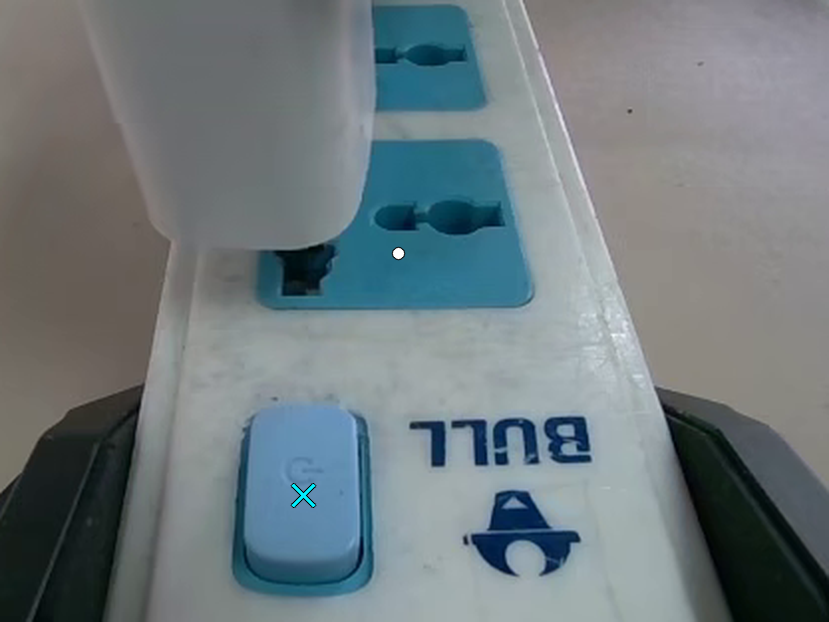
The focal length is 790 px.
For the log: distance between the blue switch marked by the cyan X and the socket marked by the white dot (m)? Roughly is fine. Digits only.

0.04

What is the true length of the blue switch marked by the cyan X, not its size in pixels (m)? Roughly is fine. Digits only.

0.02

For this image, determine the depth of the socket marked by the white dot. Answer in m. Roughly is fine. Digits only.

0.10

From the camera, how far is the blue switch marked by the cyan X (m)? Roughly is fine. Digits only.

0.07

